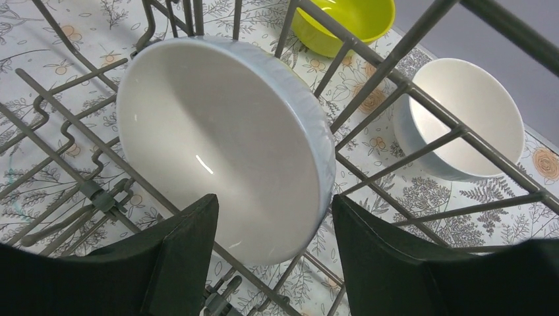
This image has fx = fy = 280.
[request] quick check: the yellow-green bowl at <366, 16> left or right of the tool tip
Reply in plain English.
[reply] Right, as far as I can tell.
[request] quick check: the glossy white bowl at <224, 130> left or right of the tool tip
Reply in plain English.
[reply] Left, as far as I can tell.
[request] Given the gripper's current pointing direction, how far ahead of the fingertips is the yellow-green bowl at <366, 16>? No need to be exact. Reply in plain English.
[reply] Roughly 10 inches ahead of the tips.
